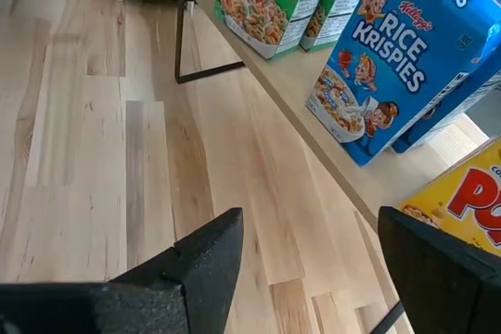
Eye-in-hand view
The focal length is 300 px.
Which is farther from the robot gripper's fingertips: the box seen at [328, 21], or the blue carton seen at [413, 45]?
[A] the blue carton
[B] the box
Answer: B
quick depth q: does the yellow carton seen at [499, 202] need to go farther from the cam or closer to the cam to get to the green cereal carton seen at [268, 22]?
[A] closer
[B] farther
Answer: B
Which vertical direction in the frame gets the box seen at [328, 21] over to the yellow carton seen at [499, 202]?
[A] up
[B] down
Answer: B
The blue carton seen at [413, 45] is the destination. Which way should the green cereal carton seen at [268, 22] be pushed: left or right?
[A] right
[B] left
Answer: A
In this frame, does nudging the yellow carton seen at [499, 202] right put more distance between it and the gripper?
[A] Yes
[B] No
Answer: A
